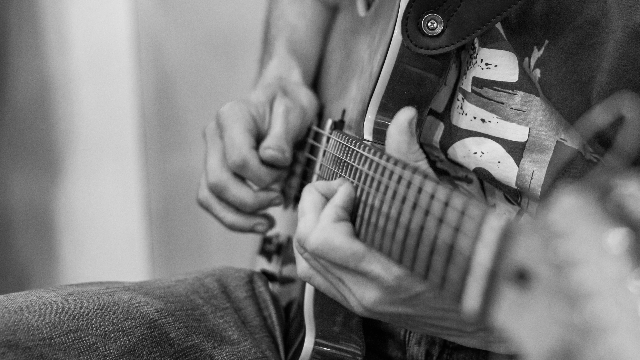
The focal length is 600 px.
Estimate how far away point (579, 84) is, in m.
0.512
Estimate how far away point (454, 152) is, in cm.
59.9
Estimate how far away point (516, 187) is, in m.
0.551
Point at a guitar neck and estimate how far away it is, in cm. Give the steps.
Location: (413, 216)
Edge pixels: (311, 137), (488, 277)
Apparent span = sqrt((488 - 311)**2 + (277 - 137)**2) = 226 px
Physical span ~ 15.6 cm
Depth = focal length * physical span / apparent span = 600 * 15.6 / 226 = 41.4 cm
